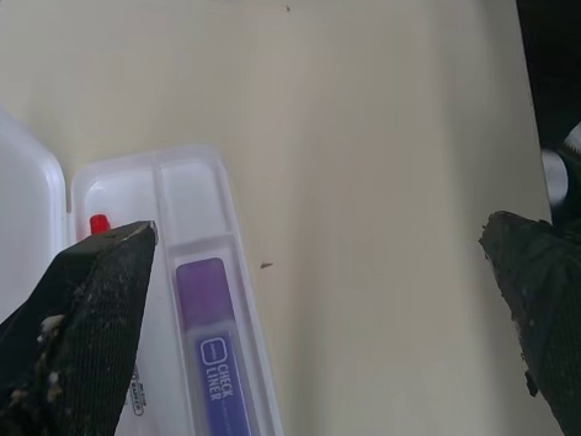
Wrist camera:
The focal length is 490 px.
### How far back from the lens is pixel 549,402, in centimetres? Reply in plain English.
Along the camera's viewing axis, pixel 549,402 is 8.2 cm out.

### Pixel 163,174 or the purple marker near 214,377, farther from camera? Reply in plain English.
Of pixel 163,174 and the purple marker near 214,377, the more distant from the viewpoint is pixel 163,174.

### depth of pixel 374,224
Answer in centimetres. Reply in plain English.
The range from the camera to pixel 374,224 is 28.3 cm.

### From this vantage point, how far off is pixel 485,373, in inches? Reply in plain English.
Along the camera's viewing axis, pixel 485,373 is 9.8 in out.

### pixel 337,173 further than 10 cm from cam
yep

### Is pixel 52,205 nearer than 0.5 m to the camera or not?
yep

